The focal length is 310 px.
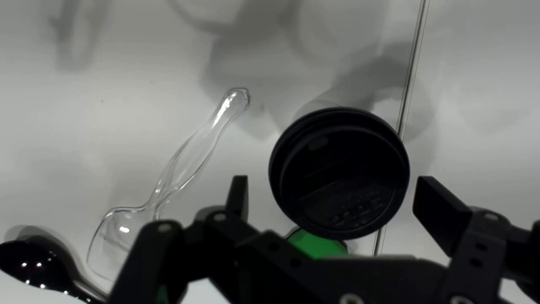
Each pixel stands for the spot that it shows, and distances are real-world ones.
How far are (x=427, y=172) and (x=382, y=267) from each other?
21.8 cm

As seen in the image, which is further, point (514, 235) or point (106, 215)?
point (106, 215)

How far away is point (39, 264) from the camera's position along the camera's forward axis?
0.30 m

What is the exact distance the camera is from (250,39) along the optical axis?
241 millimetres

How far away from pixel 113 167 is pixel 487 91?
328 millimetres

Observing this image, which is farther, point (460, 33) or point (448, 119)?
point (448, 119)

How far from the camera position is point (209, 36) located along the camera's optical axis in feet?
0.79

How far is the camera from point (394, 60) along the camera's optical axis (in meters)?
0.24

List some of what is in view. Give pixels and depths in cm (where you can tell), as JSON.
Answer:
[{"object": "black lid", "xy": [339, 173], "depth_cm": 16.3}, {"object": "clear ladle", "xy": [189, 161]}]

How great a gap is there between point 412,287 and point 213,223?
6.6 centimetres

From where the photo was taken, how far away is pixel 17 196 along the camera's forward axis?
11.57 inches

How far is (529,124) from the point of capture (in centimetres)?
26.3

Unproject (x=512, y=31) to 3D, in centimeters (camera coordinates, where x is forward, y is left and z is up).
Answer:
(23.6, -18.3, 9.3)

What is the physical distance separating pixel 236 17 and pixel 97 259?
0.899ft

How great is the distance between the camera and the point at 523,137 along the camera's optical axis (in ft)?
0.88

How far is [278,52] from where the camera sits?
24.4 cm

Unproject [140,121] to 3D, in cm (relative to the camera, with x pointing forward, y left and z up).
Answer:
(26.6, 11.4, 2.7)

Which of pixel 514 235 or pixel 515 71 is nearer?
pixel 514 235
